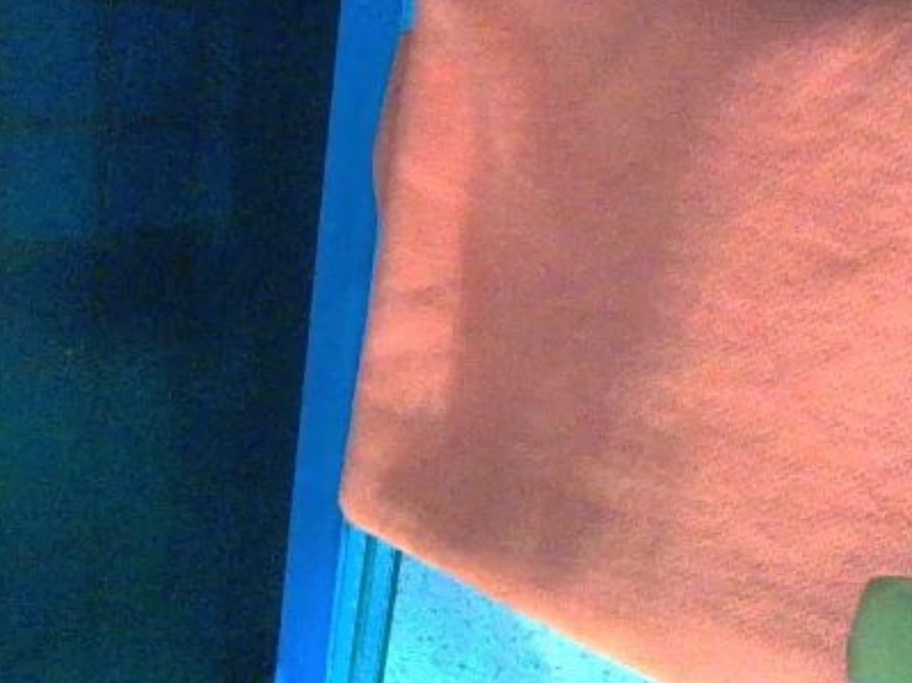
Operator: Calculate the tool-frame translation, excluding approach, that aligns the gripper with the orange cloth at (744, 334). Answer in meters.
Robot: right by 0.076 m / down by 0.024 m
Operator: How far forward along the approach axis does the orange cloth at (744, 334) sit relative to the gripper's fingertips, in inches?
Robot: about 4.2 in
